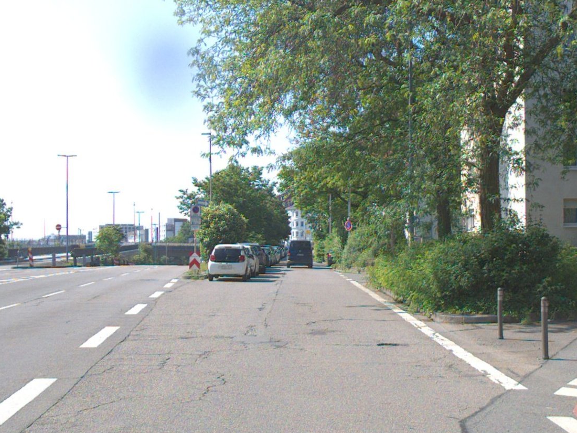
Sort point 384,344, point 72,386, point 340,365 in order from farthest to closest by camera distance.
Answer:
point 384,344
point 340,365
point 72,386

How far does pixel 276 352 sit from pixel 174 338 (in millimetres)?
2373

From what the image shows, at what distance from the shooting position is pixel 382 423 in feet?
23.2

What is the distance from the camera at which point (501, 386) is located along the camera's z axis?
903 cm

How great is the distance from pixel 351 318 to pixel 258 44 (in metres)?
6.36

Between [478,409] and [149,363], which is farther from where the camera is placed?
[149,363]

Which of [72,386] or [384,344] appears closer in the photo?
[72,386]

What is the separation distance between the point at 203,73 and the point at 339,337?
1176 cm

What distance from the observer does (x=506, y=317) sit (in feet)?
54.6

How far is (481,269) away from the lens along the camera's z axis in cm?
1751

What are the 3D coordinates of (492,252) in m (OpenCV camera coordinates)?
(4.34, 0.72, 17.88)

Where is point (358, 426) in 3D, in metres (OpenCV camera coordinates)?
(0.58, 1.67, 7.03)

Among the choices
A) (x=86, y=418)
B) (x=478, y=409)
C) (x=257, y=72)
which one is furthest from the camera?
(x=257, y=72)

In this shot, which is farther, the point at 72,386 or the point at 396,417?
the point at 72,386

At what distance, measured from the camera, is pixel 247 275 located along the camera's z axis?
35674 mm

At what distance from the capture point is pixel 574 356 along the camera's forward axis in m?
11.5

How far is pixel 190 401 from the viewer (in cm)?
807

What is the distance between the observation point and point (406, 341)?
13.2m

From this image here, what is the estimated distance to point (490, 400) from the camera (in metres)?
8.23

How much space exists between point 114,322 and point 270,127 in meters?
6.64

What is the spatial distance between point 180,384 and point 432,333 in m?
6.41

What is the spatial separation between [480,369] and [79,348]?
5.64 meters

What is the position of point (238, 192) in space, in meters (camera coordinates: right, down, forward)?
(-4.16, -1.92, 71.44)
